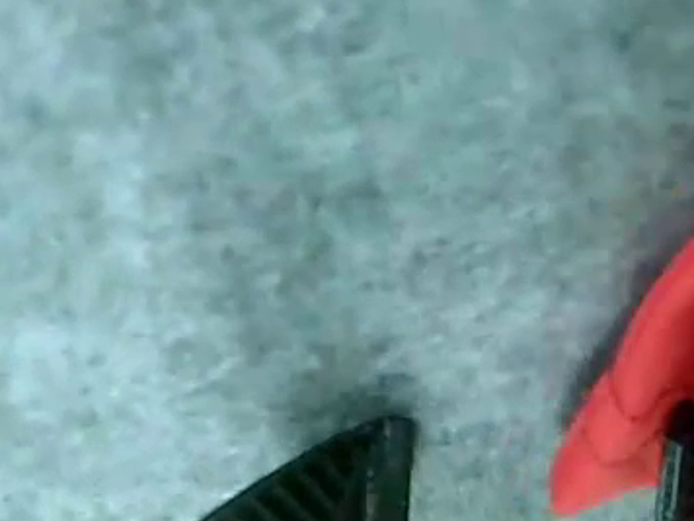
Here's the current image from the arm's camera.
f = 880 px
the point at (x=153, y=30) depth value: 3.3 inches
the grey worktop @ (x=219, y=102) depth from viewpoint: 3.5 inches
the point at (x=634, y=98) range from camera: 3.5 inches
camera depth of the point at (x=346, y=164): 3.6 inches
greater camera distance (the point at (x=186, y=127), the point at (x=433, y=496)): the point at (x=433, y=496)
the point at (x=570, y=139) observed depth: 3.6 inches
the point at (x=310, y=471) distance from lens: 4.2 inches
